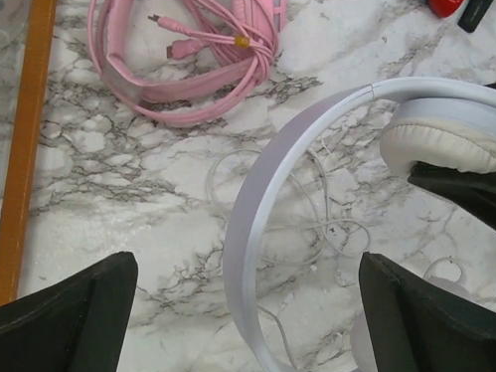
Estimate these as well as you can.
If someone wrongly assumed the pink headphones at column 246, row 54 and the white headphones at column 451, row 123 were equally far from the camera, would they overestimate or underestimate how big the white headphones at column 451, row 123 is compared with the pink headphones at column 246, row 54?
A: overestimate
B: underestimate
A
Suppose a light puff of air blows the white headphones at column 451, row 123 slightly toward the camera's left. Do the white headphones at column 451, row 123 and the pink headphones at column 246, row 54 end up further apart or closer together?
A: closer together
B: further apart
A
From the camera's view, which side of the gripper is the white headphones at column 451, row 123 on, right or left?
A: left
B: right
B
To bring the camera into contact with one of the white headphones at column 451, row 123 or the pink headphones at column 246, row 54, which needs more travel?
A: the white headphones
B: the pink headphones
B
